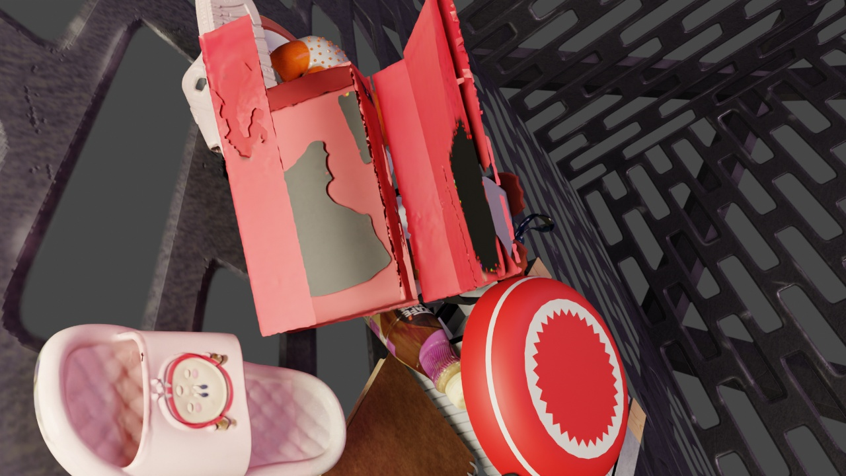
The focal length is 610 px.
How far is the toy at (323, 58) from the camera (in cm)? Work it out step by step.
Endpoints: (271, 52), (382, 120)
True size ≈ 16.6 cm
Apparent size = √((382 - 271)² + (120 - 52)²) = 130 px
Depth = focal length × true size / apparent size = 610 × 16.6 / 130 = 77.9 cm
